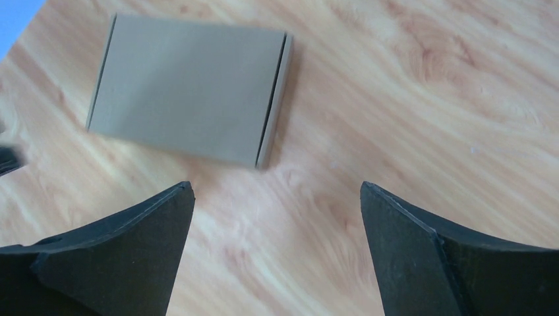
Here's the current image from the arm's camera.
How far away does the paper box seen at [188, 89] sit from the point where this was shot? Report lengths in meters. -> 0.282
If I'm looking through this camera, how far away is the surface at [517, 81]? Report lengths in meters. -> 0.253
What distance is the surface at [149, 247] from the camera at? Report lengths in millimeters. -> 101
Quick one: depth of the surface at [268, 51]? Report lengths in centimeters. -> 26.9
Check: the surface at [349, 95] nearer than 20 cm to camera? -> no
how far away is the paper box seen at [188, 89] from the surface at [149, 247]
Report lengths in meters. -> 0.212
